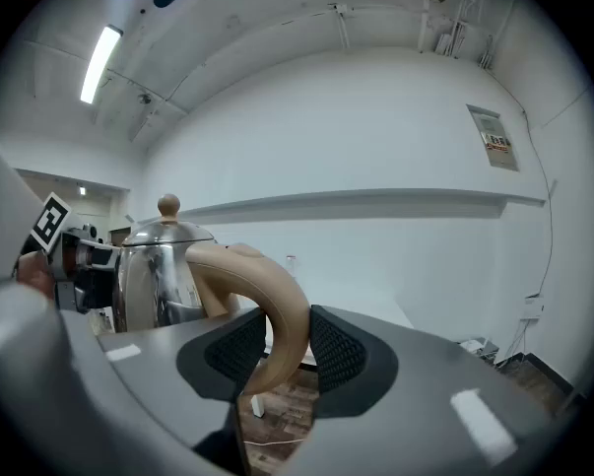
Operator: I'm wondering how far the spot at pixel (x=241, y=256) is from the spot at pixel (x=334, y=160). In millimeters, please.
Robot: 913
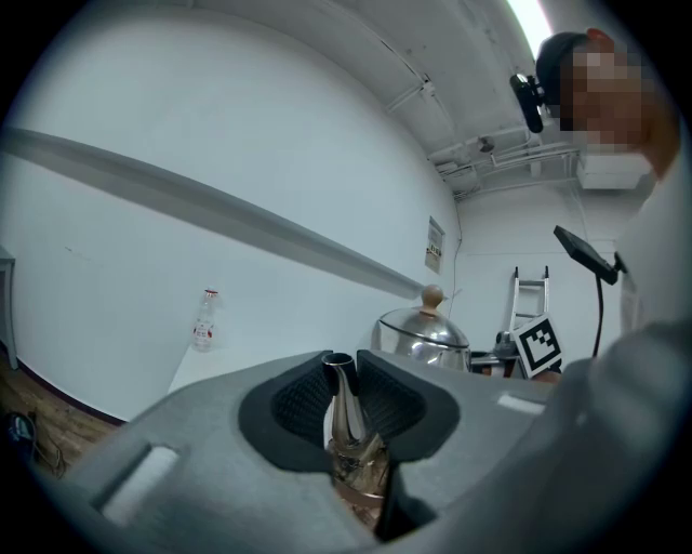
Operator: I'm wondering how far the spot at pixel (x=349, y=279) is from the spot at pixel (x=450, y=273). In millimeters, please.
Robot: 1349
